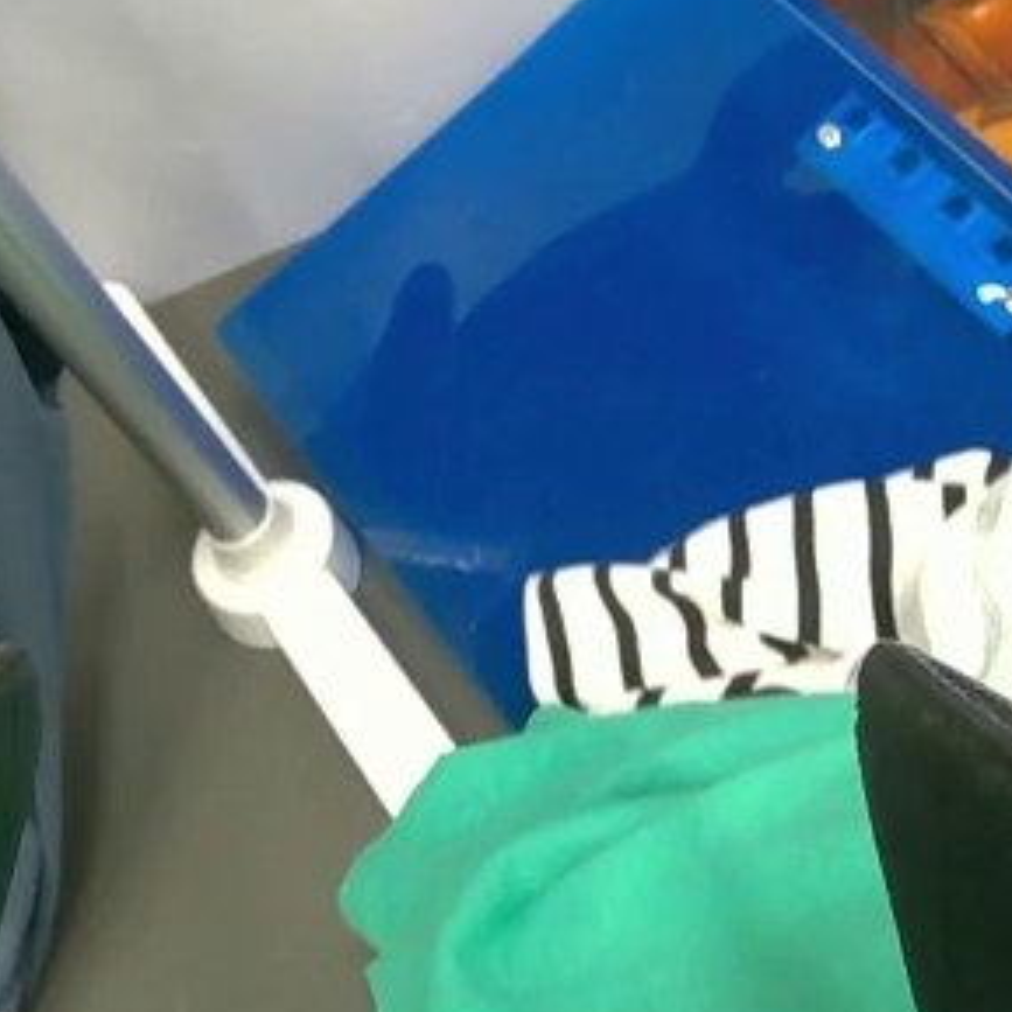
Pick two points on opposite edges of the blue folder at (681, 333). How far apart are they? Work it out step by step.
Actual size ≈ 24.3 cm
Edges: (407, 583), (934, 105)
Size in pixels = √((934 - 407)² + (583 - 105)²) = 711 px
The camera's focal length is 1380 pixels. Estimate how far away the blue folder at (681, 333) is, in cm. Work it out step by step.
Depth = focal length · actual size / size in pixels = 1380 · 24.3 / 711 = 47.2 cm
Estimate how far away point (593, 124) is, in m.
0.509
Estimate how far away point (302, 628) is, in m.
0.480
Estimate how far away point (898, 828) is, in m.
0.137
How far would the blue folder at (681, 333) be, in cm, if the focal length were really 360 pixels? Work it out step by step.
Depth = focal length · actual size / size in pixels = 360 · 24.3 / 711 = 12.3 cm
